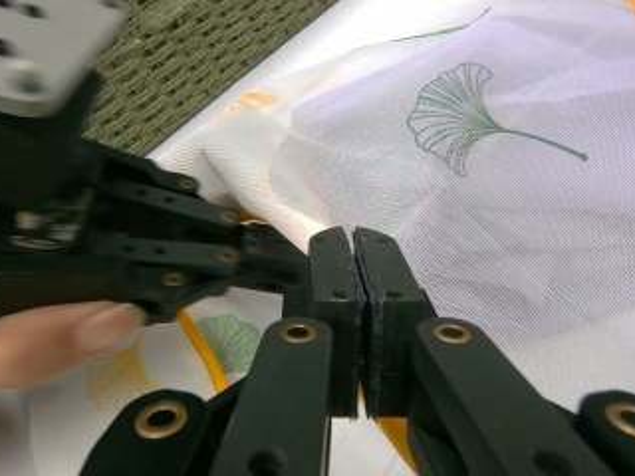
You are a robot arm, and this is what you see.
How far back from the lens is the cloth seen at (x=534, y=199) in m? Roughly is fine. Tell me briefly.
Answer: 0.17m, roughly.
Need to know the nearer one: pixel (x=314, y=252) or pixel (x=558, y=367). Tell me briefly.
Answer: Pixel (x=314, y=252).
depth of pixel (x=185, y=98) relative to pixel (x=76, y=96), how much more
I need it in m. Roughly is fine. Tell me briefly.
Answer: 0.21m, approximately.
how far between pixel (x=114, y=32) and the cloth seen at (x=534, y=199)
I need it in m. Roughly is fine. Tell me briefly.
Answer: About 0.16m.
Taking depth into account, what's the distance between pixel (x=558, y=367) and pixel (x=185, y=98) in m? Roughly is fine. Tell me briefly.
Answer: 0.30m
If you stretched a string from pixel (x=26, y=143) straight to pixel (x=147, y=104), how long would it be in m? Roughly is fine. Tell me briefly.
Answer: About 0.22m apart.
